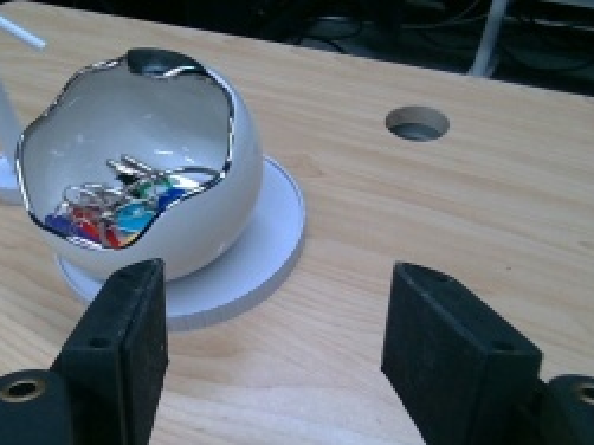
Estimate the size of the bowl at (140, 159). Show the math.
Physical span: about 12.5 cm
Opposite edges: (57, 254), (228, 83)
Span in pixels = sqrt((228 - 57)^2 + (254 - 83)^2) = 242 px
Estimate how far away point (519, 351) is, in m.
0.07
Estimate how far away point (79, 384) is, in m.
0.07
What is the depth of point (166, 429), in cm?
26.4
